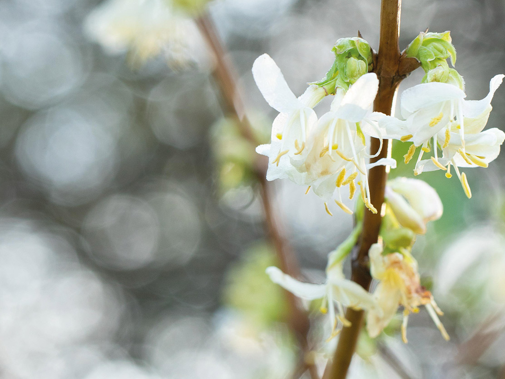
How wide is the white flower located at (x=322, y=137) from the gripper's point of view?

around 2.1 cm

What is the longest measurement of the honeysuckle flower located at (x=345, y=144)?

around 2.1 cm

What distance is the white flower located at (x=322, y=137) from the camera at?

around 14.4 cm

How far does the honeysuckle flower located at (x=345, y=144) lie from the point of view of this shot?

around 14.6 cm

